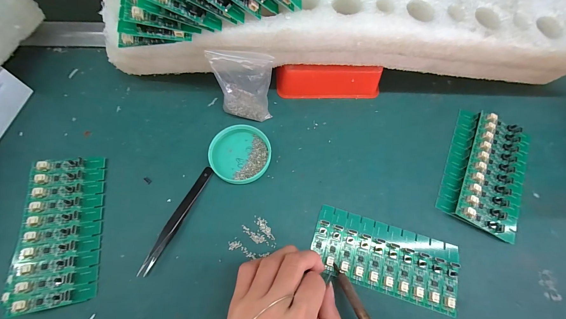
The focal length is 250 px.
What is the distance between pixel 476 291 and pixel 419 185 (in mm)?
108

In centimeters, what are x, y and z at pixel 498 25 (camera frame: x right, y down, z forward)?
(20.9, -13.0, 24.1)

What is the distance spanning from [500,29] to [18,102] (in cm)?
52.7

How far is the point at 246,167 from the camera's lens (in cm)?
27.3

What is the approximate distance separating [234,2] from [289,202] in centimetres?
19.4

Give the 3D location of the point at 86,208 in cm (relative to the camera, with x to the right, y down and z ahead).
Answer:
(-19.7, 4.9, 24.9)

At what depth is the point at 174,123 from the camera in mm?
298

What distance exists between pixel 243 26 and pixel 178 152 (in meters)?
0.151

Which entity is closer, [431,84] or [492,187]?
[492,187]

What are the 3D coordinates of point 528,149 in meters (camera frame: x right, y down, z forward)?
(0.285, -0.012, 0.288)

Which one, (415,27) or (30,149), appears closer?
(415,27)

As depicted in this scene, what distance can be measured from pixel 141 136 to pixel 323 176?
0.704 ft

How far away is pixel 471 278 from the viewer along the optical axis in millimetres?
238

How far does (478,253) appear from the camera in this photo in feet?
0.807

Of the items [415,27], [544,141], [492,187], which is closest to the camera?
[415,27]

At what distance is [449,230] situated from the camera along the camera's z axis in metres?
0.255

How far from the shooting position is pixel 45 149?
0.898ft

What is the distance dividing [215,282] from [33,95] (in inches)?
12.60

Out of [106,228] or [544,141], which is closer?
[106,228]

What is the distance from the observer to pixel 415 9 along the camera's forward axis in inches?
9.35

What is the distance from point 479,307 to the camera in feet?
0.754

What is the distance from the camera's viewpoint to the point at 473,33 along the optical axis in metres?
0.234

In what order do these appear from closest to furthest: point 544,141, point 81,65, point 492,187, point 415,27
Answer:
point 415,27 < point 492,187 < point 544,141 < point 81,65
